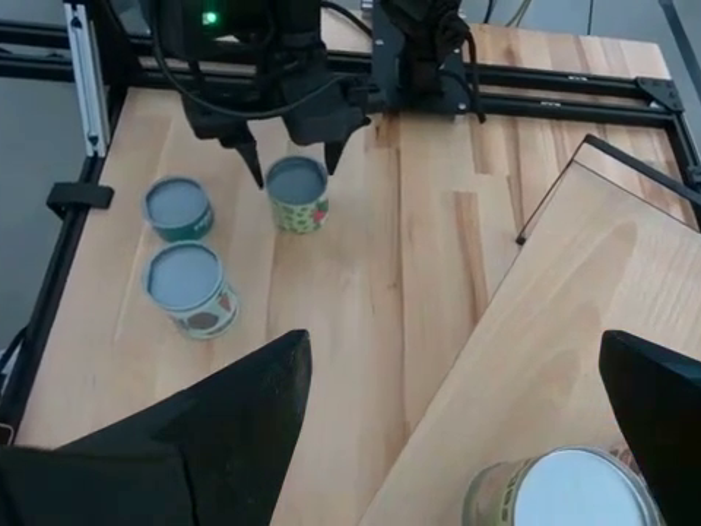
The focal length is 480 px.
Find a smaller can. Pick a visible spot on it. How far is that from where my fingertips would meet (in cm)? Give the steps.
Where the fingertips would meet: at (465, 347), depth ≈ 10.9 cm
Smaller can: at (190, 291), depth ≈ 40.0 cm
Ahead = object depth - fingertip depth = 40.0 - 10.9 = 29.1 cm
Right of the fingertips ≈ -20.4 cm
Down from the fingertips ≈ 0.2 cm
Straight-line distance = √(ahead² + right² + down²) = √(29.1² + (-20.4)² + 0.2²) = 35.5 cm
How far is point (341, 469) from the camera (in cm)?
42.5
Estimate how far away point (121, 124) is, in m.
0.555
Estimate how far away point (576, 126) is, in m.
0.660
